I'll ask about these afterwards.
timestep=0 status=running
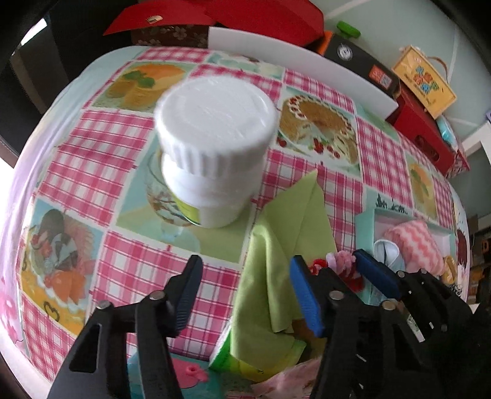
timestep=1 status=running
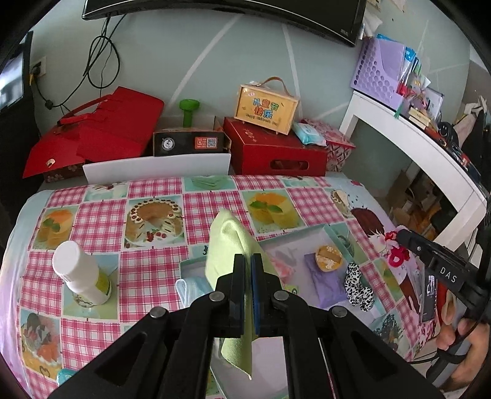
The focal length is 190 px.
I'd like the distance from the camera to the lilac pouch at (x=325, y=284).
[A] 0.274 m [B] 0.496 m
A
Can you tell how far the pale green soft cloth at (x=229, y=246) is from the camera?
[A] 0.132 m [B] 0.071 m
A
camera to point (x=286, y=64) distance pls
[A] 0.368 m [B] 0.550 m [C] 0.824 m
B
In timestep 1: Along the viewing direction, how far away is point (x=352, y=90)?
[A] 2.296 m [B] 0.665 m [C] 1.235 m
B
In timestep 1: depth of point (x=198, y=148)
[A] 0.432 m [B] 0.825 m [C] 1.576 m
A
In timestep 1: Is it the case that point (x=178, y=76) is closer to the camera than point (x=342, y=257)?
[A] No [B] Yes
A
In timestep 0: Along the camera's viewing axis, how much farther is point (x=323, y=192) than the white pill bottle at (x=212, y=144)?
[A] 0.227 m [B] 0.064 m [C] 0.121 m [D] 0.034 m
C
